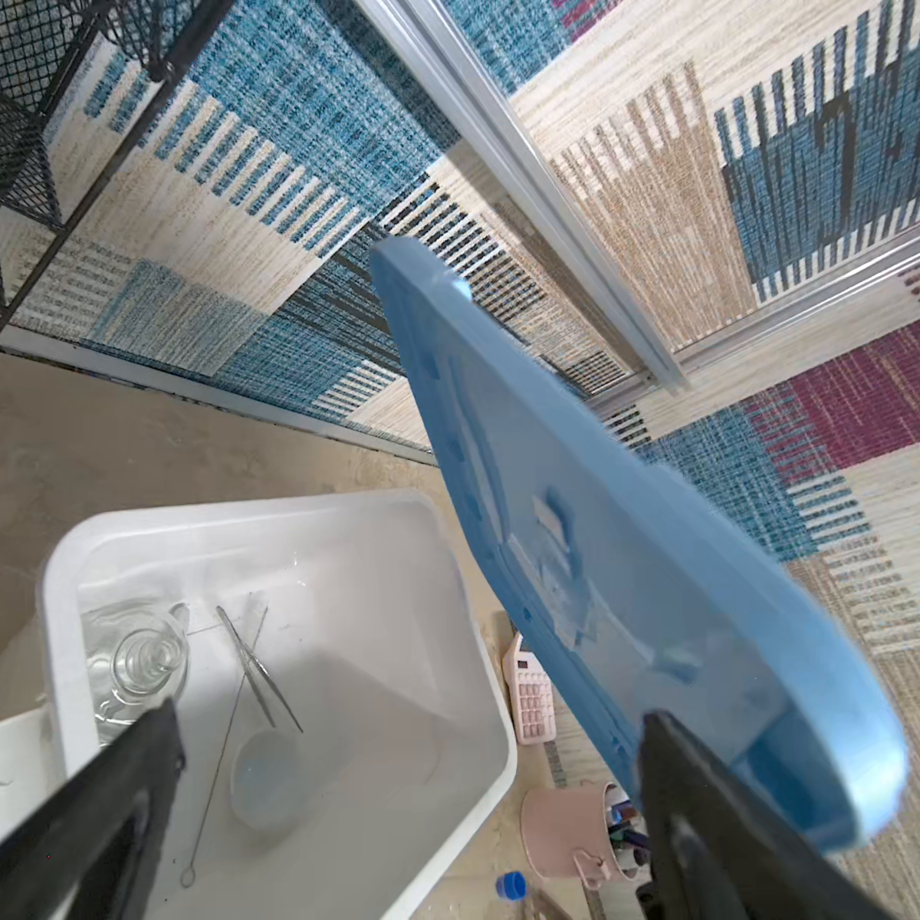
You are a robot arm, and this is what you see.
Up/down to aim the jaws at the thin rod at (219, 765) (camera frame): down
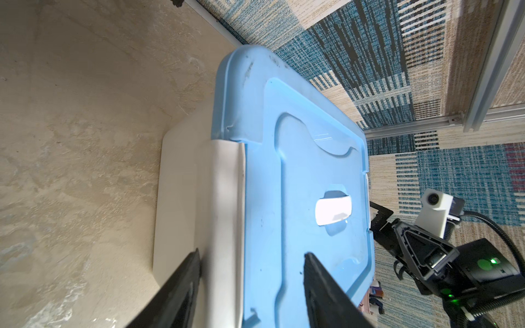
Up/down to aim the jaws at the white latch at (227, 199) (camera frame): up
